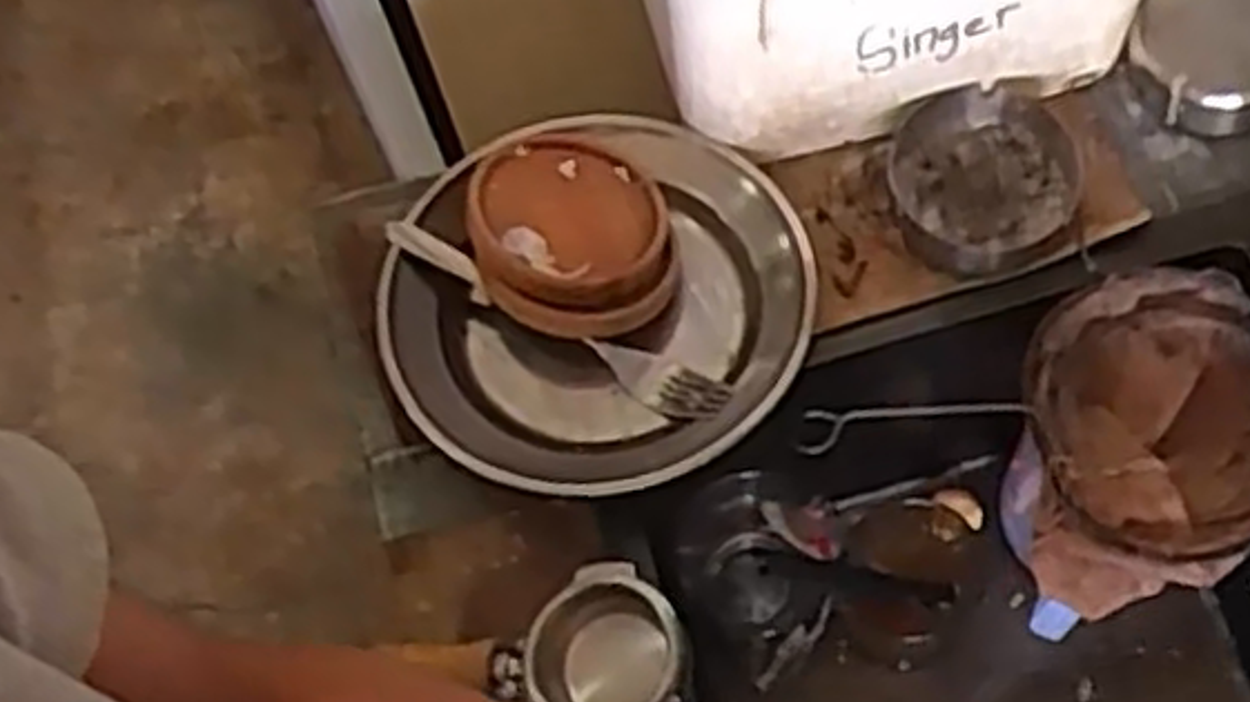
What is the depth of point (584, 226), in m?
0.701
